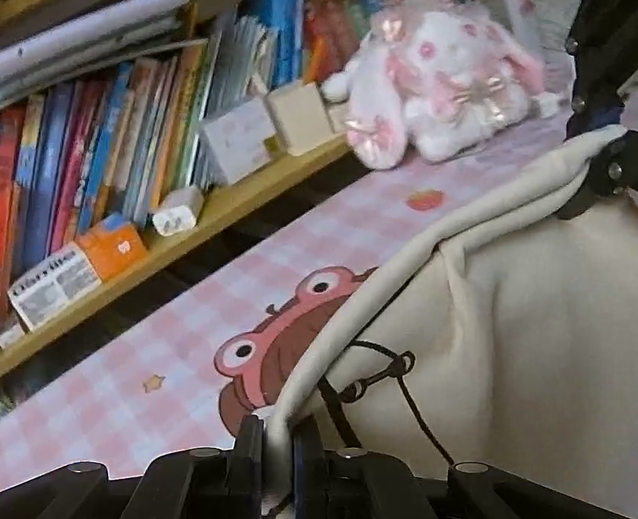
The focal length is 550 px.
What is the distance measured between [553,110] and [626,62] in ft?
1.45

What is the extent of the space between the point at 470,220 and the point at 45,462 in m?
0.38

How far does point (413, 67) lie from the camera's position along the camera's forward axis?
1.785 ft

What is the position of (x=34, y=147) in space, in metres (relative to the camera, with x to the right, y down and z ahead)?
(-0.283, -0.117, 0.496)

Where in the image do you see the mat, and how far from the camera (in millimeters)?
[131, 375], 442 millimeters

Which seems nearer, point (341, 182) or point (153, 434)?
point (153, 434)

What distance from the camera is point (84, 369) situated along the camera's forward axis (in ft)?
1.55

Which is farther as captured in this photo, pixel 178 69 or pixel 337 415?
pixel 178 69

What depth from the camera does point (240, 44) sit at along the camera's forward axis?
59.3 centimetres

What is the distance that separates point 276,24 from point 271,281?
1.058ft

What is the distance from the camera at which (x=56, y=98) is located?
19.56 inches

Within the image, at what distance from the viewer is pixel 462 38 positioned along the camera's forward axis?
54.3 cm

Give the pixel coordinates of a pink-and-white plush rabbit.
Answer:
(436, 86)

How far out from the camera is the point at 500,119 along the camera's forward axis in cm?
56.4

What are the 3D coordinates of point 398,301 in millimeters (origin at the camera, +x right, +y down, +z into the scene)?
(21, 11, 148)

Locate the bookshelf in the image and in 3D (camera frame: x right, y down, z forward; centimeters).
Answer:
(73,152), at (-24.6, -11.2, 51.7)

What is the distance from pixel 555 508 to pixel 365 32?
2.161 feet

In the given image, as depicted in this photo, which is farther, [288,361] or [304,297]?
[304,297]

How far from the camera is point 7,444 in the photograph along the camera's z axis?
1.354 ft

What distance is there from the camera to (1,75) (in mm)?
386
